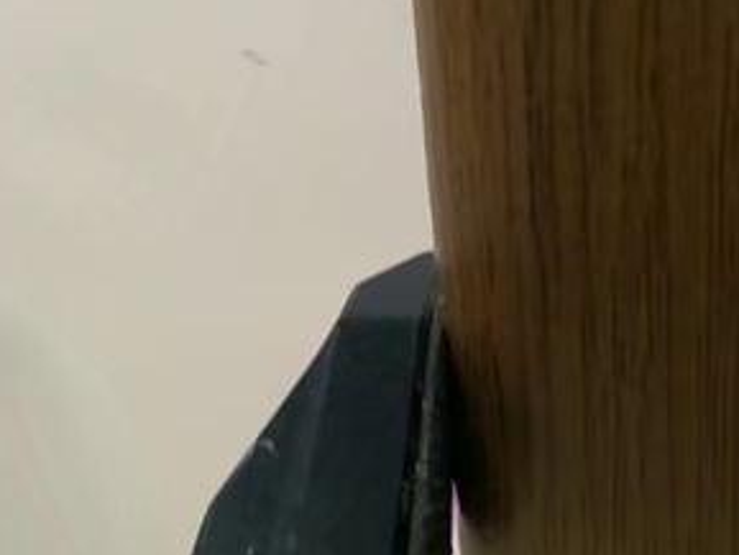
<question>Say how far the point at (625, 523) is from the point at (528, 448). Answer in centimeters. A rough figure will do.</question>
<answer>1 cm</answer>
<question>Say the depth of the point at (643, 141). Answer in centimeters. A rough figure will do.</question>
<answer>6 cm</answer>
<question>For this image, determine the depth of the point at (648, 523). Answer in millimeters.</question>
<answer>78 mm</answer>
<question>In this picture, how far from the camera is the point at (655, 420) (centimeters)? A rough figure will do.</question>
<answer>7 cm</answer>
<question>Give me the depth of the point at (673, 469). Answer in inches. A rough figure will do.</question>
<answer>3 in</answer>
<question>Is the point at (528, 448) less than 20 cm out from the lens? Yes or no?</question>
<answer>yes</answer>
